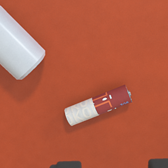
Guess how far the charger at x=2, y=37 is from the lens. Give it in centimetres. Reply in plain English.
The charger at x=2, y=37 sits 17.5 cm from the camera.

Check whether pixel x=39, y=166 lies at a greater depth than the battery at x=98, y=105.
yes

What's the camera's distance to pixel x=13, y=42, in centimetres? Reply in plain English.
From the lens, pixel x=13, y=42 is about 17.7 cm away.

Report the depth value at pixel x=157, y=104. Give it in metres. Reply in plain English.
Relative to the camera, pixel x=157, y=104 sits at a depth of 0.222 m.

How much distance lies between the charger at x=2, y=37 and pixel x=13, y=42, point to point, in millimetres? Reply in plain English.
A string stretched from the charger at x=2, y=37 to pixel x=13, y=42 would measure 8 mm.

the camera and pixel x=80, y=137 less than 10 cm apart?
no

